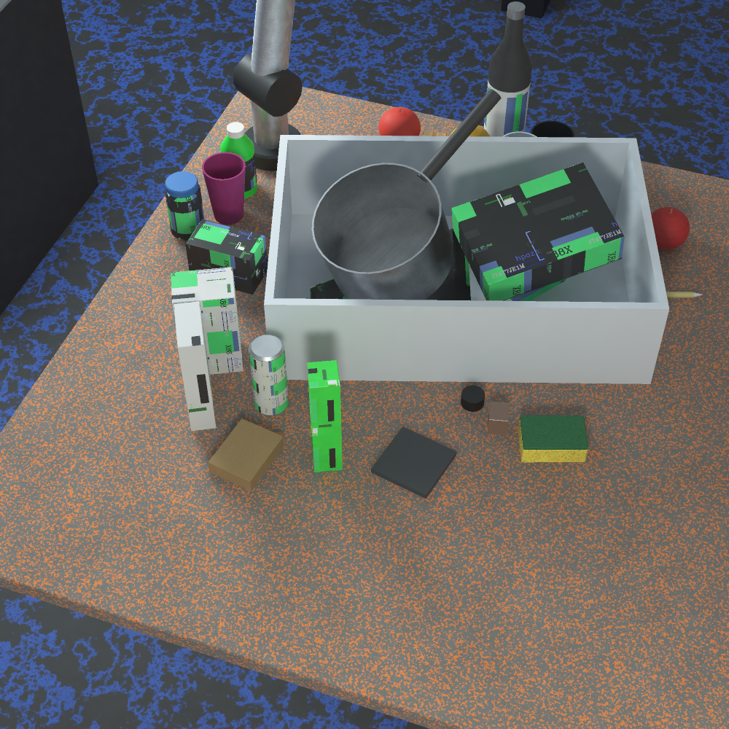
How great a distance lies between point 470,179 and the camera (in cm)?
223.0

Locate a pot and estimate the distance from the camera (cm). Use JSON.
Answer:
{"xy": [391, 224], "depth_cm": 205.7}

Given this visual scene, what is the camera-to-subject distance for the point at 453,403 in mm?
2010

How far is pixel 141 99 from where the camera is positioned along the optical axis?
3.980m

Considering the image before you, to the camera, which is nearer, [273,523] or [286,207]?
[273,523]

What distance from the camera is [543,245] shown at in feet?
6.519

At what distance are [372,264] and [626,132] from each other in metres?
2.066

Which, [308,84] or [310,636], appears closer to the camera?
[310,636]

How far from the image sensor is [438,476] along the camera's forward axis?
6.250 feet

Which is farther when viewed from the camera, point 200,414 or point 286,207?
point 286,207

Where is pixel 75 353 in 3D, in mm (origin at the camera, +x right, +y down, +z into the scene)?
(-466, -18, 2081)

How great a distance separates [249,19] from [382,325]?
102.06 inches

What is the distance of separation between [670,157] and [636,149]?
1715mm

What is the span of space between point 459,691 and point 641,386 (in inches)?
24.04

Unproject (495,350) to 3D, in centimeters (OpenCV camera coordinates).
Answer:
(20.1, -2.2, 198.2)

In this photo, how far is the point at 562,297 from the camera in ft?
7.083

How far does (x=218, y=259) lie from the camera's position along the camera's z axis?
2134 millimetres

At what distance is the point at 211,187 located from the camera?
7.271 ft

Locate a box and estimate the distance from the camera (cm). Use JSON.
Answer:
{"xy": [213, 313], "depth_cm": 194.8}
